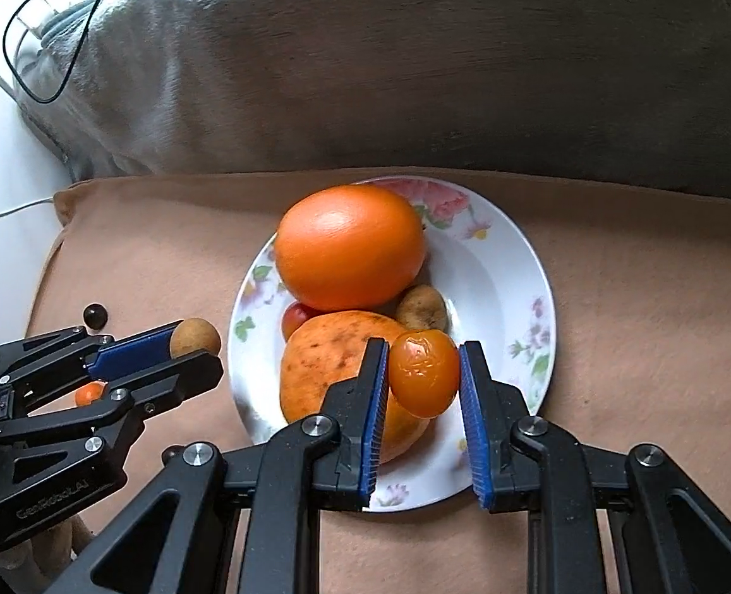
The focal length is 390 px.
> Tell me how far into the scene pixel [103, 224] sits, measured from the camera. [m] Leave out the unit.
0.396
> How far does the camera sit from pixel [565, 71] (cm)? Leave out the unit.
12.6
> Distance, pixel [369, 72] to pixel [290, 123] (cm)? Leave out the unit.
6.6
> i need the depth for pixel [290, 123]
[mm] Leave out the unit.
209
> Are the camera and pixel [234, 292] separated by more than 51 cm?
no
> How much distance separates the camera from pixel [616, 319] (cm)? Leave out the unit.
16.8
